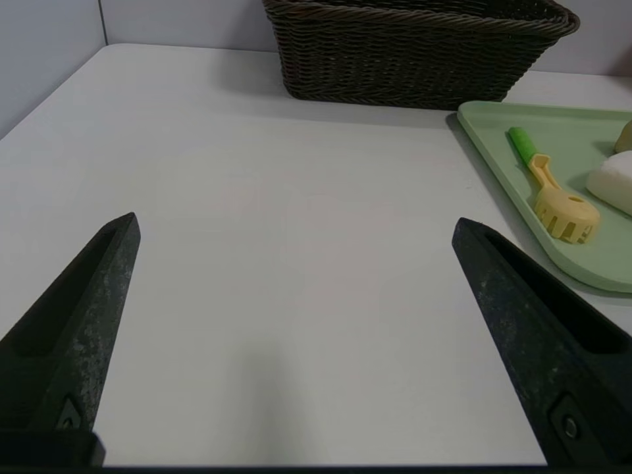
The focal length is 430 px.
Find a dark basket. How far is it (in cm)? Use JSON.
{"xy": [404, 53], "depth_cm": 40.2}
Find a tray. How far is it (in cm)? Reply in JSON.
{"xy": [629, 262], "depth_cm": 27.4}
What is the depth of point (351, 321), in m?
0.232
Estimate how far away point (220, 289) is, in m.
0.245
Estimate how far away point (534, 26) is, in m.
0.366
